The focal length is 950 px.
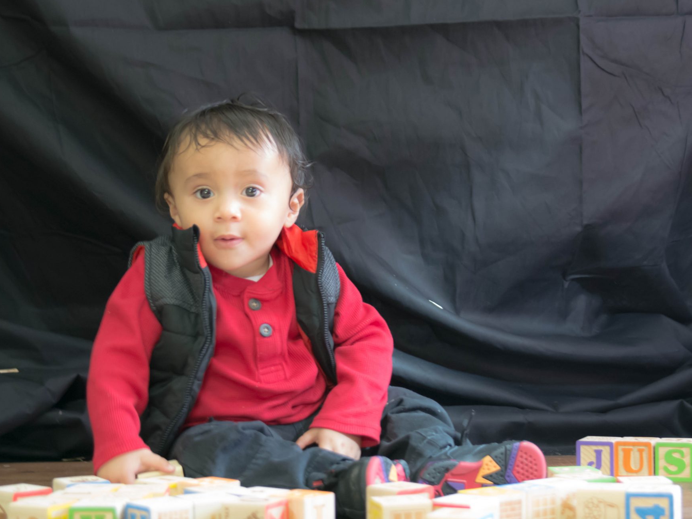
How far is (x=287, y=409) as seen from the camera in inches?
59.3

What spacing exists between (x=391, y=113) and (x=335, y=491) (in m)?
0.92

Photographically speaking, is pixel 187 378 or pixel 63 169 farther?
pixel 63 169

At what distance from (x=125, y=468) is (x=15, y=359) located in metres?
0.65

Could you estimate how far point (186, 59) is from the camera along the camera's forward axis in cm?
188

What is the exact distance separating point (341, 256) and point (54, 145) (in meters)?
0.60

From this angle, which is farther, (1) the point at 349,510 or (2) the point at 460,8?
(2) the point at 460,8

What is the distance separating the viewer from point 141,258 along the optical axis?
1523 millimetres

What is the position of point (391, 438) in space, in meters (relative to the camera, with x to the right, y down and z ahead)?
(0.07, 0.28, 1.50)

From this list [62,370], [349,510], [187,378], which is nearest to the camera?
[349,510]

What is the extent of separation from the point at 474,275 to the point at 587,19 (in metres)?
0.57

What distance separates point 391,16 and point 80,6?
0.61 meters

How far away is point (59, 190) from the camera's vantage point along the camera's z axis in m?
1.92

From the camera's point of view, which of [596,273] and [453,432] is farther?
[596,273]

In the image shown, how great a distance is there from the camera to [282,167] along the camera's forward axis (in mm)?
1535

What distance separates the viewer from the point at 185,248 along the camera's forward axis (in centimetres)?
147

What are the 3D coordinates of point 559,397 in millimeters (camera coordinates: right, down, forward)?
(441, 284, 1944)

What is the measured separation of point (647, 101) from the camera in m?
1.94

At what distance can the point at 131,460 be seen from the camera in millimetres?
1350

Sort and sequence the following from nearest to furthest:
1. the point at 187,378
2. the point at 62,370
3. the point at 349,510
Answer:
the point at 349,510 → the point at 187,378 → the point at 62,370

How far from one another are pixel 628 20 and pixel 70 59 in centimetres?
112

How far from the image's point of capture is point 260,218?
4.85 feet

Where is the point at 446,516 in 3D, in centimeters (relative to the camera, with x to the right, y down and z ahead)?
(10, 27, 98)
